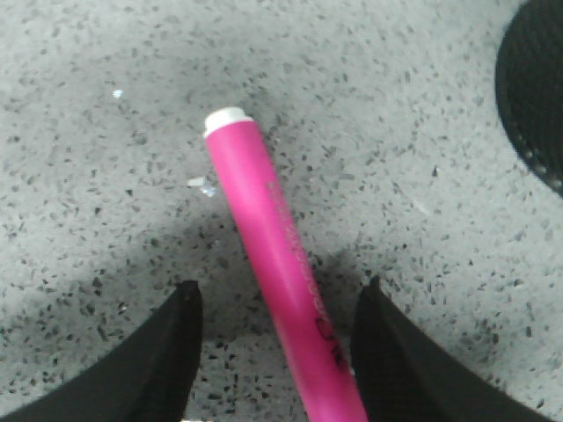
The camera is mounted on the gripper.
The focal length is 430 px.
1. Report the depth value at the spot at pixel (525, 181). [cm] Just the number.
13.6
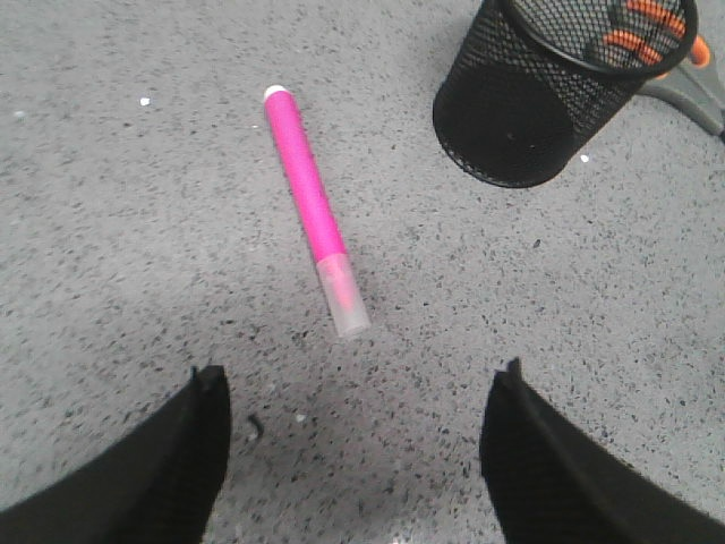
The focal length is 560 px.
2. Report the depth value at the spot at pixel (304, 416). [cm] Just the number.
23.8
